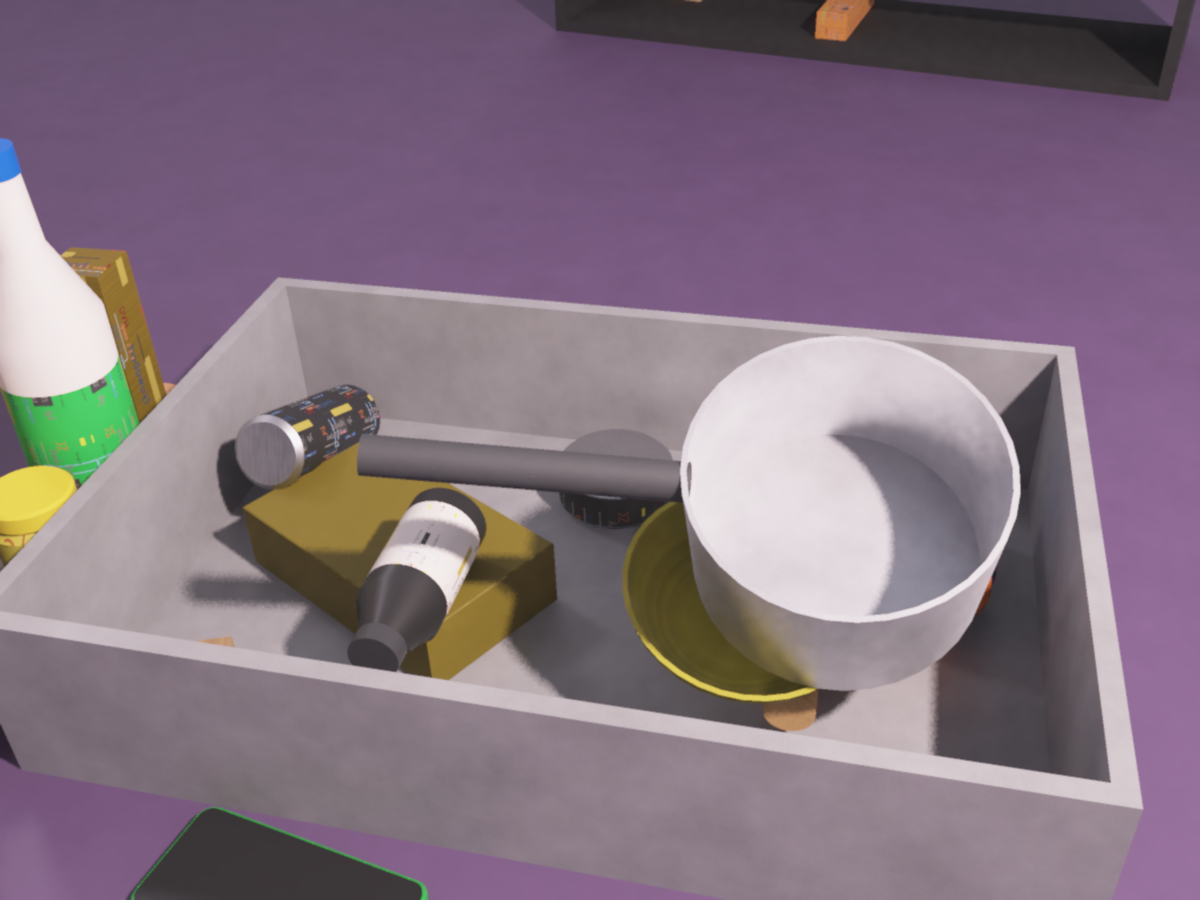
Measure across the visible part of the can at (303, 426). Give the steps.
True span ≈ 4.7 cm
Opposite edges: (292, 403), (321, 462)
Span in the image = sqrt((321 - 292)^2 + (462 - 403)^2) = 66 px
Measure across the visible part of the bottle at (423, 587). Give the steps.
True span ≈ 4.9 cm
Opposite edges: (375, 563), (452, 602)
Span in the image = sqrt((452 - 375)^2 + (602 - 563)^2) = 86 px
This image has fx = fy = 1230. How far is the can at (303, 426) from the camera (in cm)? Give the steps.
Depth = focal length * true span / span in the image = 1230 * 4.7 / 66 = 87.6 cm
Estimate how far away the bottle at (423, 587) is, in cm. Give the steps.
Depth = focal length * true span / span in the image = 1230 * 4.9 / 86 = 70.1 cm
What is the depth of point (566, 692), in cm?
76.4
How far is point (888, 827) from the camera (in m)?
0.584
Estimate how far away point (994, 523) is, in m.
0.657
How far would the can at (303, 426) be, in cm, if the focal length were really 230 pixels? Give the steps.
Depth = focal length * true span / span in the image = 230 * 4.7 / 66 = 16.4 cm
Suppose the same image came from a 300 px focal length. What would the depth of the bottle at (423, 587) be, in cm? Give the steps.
Depth = focal length * true span / span in the image = 300 * 4.9 / 86 = 17.1 cm
